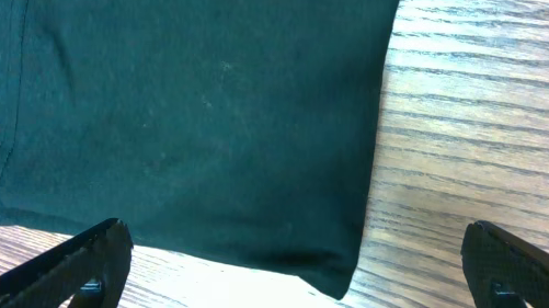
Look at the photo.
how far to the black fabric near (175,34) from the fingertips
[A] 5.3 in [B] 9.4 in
[A] 5.3 in
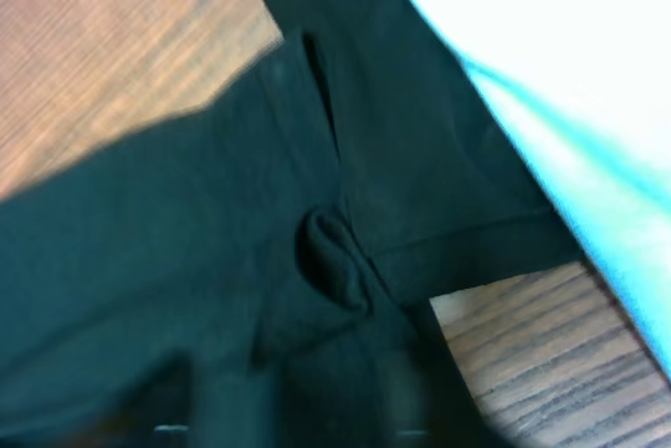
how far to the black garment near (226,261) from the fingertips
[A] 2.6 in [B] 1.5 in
[A] 2.6 in
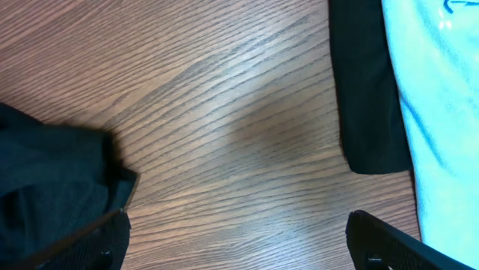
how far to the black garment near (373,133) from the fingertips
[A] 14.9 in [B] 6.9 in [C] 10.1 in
[B] 6.9 in
